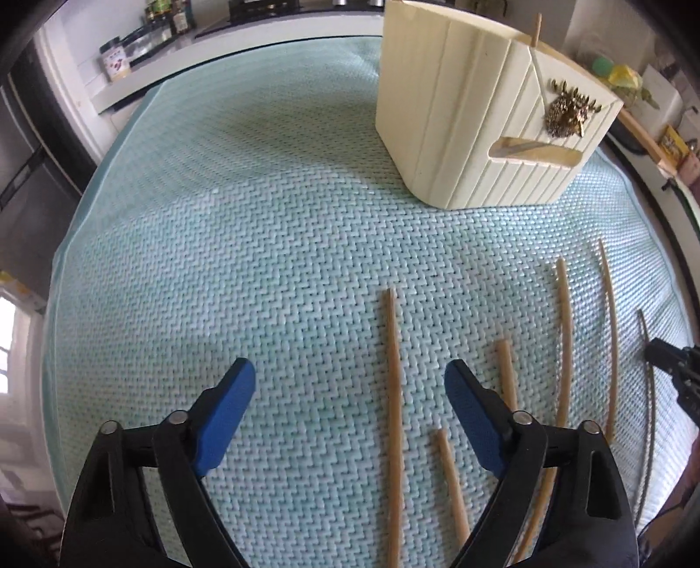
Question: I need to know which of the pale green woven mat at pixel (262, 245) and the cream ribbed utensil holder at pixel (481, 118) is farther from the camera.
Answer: the pale green woven mat

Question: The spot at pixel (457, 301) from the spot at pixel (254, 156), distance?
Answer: 7.5 inches

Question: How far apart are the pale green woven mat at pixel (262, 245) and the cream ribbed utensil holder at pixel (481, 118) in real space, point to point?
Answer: 5.7 inches

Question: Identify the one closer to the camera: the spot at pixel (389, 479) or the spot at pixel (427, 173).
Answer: the spot at pixel (389, 479)

